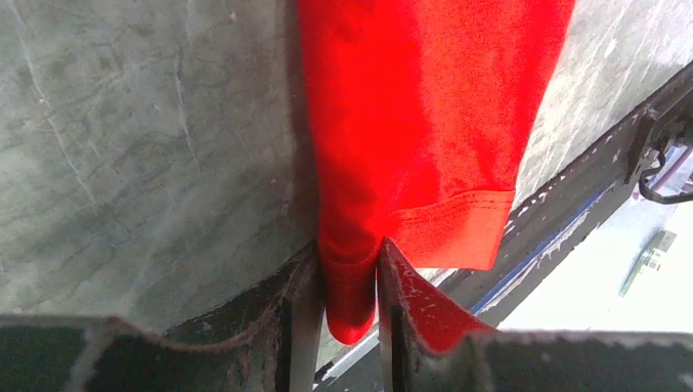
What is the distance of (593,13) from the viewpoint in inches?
7.86

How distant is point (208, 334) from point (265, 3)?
7.0 cm

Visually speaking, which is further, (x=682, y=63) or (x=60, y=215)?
(x=682, y=63)

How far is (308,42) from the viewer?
104 millimetres

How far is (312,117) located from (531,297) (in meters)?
0.315

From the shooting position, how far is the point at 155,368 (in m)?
0.044

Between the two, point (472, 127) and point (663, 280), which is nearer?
point (472, 127)

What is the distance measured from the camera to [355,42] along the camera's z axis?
101 millimetres

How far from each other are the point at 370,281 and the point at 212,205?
5.1 cm

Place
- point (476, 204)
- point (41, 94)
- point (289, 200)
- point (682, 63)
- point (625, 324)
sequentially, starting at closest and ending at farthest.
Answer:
point (41, 94) → point (289, 200) → point (476, 204) → point (682, 63) → point (625, 324)

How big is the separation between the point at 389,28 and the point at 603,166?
0.950 ft

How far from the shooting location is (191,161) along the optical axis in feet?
0.347

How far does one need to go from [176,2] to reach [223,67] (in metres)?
0.017

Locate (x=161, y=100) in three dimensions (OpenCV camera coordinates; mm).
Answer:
(-39, -20, 94)

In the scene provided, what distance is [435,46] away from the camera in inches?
4.59

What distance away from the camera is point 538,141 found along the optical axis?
0.227 meters

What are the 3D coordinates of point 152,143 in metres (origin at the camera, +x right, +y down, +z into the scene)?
(-0.042, -0.011, 0.097)

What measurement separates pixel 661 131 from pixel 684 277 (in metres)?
0.657

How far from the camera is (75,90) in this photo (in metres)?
0.083

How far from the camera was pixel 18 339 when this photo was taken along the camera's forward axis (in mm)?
35

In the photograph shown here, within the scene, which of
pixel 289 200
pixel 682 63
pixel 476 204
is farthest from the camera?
pixel 682 63

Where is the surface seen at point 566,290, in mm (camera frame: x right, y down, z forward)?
(226, 96, 442)

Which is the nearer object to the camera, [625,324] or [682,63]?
[682,63]
